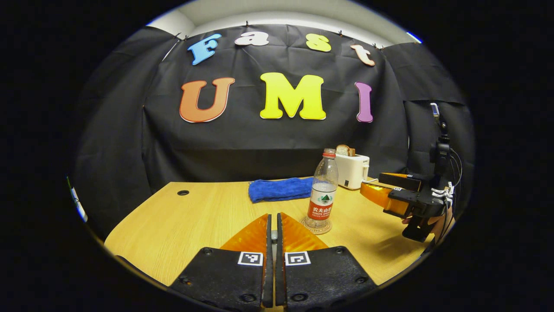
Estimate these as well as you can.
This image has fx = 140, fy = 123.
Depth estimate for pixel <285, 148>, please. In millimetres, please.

Approximately 666 millimetres

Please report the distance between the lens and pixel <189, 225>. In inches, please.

Approximately 10.9 inches

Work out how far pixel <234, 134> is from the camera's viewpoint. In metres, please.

Approximately 0.625 metres

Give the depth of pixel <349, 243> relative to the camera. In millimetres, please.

Approximately 227 millimetres

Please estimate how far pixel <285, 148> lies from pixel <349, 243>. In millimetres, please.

Approximately 534 millimetres

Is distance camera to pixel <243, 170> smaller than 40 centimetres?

No

